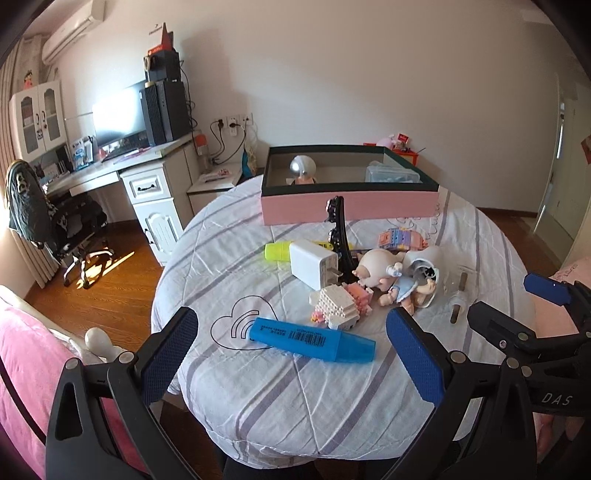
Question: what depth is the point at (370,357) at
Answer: 0.15 metres.

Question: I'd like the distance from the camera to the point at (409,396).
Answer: 0.13 metres.

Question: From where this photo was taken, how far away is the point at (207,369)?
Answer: 0.16 metres.

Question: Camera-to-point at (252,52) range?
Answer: 1.03 metres.

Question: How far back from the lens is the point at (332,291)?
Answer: 0.19 metres.

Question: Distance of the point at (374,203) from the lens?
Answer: 0.32 metres.

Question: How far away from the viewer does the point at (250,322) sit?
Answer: 0.20 metres.

